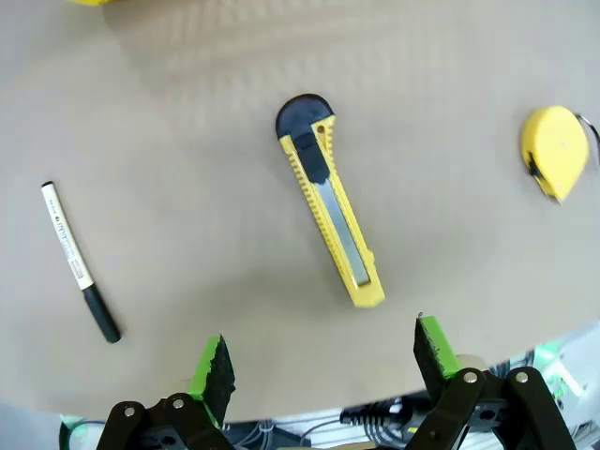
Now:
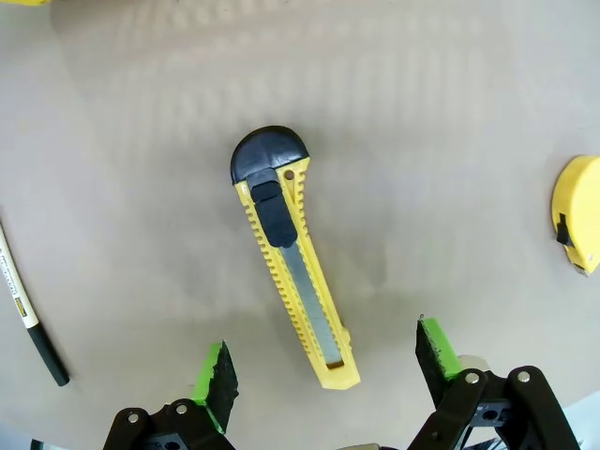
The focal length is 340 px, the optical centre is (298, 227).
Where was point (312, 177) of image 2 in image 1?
[337, 132]
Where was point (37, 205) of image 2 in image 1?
[97, 175]
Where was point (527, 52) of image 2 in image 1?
[490, 31]
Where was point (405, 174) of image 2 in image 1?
[404, 127]
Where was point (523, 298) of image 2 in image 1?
[508, 224]
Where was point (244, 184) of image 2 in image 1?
[287, 137]
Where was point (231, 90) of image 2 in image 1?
[270, 70]
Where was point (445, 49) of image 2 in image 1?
[426, 33]
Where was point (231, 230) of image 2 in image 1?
[275, 177]
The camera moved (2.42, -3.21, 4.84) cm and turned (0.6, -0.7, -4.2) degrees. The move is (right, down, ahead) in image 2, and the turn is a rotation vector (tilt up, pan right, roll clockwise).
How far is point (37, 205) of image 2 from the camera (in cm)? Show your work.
In image 1: (97, 175)
Lens distortion: too large to triangulate
Estimated depth ≈ 16.6 cm
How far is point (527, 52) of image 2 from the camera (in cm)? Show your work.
In image 1: (490, 31)
Lens distortion: too large to triangulate
Estimated depth ≈ 13.9 cm
